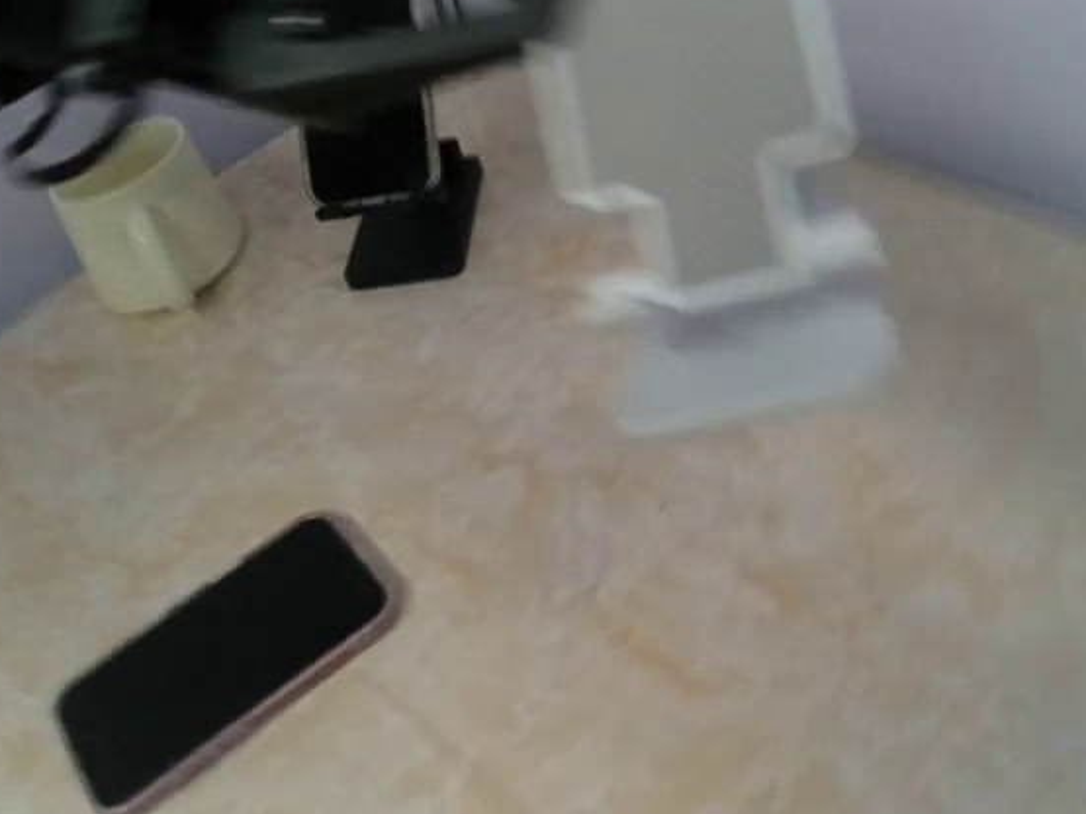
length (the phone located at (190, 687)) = 0.155 metres
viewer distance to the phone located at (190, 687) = 0.387 metres
